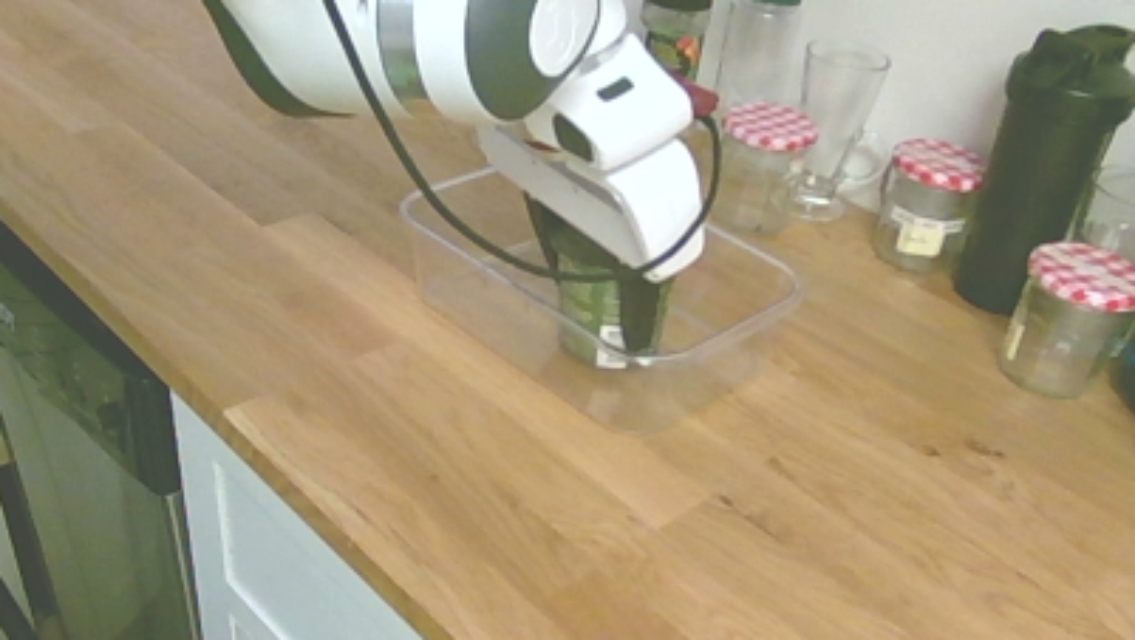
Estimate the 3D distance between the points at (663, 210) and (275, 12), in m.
0.227
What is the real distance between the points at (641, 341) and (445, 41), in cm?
29.6
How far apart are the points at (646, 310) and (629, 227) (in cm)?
9.7
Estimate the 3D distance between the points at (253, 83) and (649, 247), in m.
0.228
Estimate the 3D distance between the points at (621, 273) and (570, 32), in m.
0.195
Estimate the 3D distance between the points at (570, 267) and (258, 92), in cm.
27.9
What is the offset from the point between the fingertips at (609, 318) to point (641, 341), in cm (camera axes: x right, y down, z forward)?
1.9, 1.8, -3.4
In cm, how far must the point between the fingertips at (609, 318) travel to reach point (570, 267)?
4.6
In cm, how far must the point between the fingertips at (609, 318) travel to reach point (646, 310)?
5.9
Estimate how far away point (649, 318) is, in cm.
73.0
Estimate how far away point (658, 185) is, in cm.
60.5
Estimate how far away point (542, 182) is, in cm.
70.4
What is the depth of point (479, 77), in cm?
49.9
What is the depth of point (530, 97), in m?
0.519
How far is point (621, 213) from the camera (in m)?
0.634
